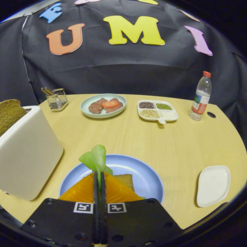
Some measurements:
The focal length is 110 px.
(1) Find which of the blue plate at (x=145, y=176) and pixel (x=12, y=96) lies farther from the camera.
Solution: Pixel (x=12, y=96).
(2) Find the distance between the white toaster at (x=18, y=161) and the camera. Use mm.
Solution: 107 mm.
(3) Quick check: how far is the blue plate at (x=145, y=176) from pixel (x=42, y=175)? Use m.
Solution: 0.222 m.
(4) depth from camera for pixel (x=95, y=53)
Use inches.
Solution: 22.2 in.
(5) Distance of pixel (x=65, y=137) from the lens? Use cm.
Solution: 31.8 cm.
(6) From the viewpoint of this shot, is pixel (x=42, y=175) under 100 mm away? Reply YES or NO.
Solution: NO.
